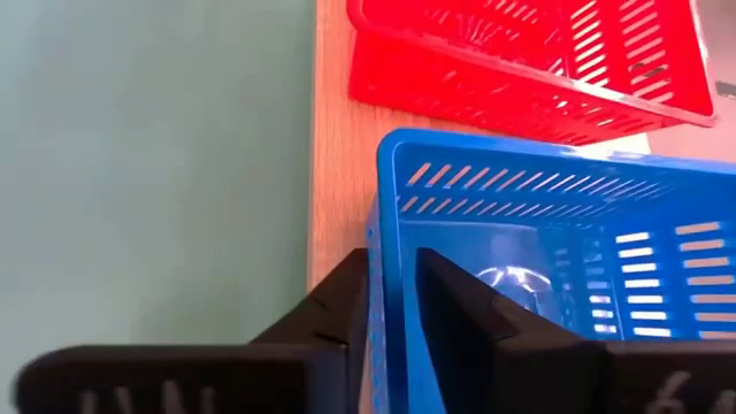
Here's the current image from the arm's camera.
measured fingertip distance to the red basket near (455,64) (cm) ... 7.5
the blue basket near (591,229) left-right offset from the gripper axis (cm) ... 9.8 right
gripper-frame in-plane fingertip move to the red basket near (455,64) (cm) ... 2.2 right, 5.4 up
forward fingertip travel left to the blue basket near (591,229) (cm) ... 6.9
